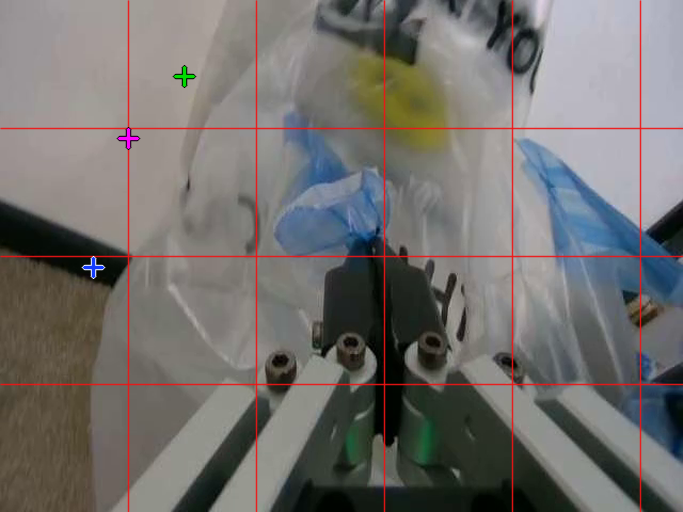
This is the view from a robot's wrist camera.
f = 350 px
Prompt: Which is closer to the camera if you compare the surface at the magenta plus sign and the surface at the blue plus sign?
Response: The surface at the magenta plus sign

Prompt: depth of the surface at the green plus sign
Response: 32.4 centimeters

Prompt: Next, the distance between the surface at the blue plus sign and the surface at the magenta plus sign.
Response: 15.4 centimeters

